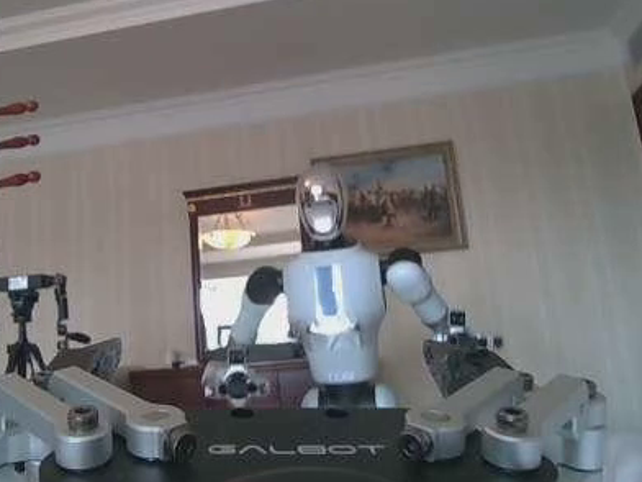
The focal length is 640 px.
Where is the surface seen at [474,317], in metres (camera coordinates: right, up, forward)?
(0.805, -0.402, 3.572)

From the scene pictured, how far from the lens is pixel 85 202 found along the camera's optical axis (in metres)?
3.922

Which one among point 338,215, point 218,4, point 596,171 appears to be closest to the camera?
point 338,215

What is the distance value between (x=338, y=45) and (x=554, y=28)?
119.3 cm

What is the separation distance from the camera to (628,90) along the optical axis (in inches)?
143.35

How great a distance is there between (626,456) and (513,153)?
2.584m

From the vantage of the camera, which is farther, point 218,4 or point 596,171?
point 596,171

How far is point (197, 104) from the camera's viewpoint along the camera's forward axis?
3.928 meters

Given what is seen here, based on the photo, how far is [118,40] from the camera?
3096mm

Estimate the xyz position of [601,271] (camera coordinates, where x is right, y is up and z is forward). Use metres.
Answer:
(1.444, -0.151, 3.526)

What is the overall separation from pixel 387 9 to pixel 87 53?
1543 millimetres

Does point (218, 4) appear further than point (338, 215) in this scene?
Yes

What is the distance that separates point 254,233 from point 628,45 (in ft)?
7.389

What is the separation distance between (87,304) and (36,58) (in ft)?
4.928

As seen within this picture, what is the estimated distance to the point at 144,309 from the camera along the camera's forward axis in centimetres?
377.2

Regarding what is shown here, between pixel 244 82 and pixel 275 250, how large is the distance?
1.029 meters

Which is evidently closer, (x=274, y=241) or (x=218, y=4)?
(x=218, y=4)

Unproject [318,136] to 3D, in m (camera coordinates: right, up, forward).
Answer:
(-0.020, 0.620, 3.811)

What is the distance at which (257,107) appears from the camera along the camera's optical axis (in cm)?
388.0

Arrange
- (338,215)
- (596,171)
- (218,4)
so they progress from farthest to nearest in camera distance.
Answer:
(596,171) > (218,4) > (338,215)

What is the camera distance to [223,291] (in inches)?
144.32

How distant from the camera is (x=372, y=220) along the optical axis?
3684 mm

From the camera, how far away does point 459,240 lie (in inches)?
142.55
